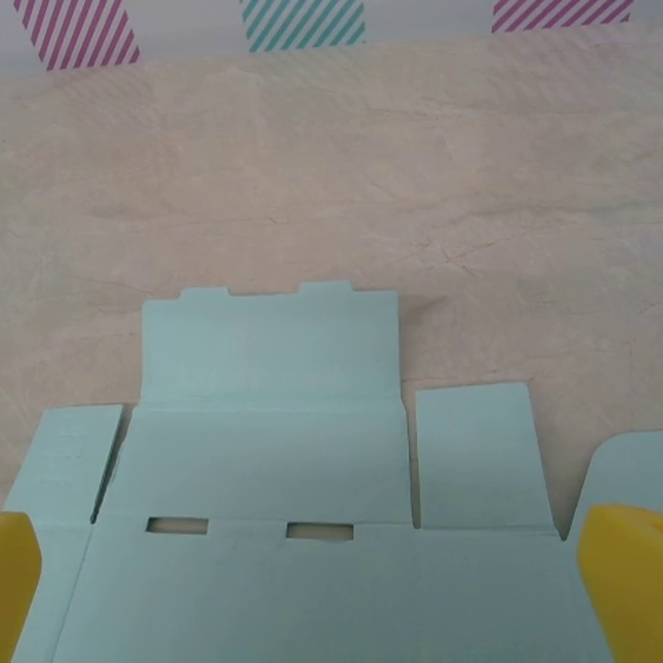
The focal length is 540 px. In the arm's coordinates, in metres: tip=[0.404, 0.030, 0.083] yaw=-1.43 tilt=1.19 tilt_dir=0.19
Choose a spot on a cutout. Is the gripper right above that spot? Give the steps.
Cutout: at (299, 531)
Spot straight below the gripper: (338, 638)
Error right in the image ≈ -0.011 m
Error up in the image ≈ 0.030 m
Image right, in the arm's axes = (cos(yaw), sin(yaw)) = (cos(-1.43), sin(-1.43)) = (0.140, -0.990)
Image up, in the arm's axes = (-sin(yaw), cos(yaw)) = (0.990, 0.140)
Move = error right × image right + error up × image up = -0.011 × (0.140, -0.990) + 0.030 × (0.990, 0.140) = (0.028, 0.015) m
Target = tip + move = (0.404, 0.030) + (0.028, 0.015) = (0.432, 0.045) m
Length of the move = √(0.028² + 0.015²) = 0.032 m
Lined up (within 0.02 m)? 0.032 ≥ 0.02, so no
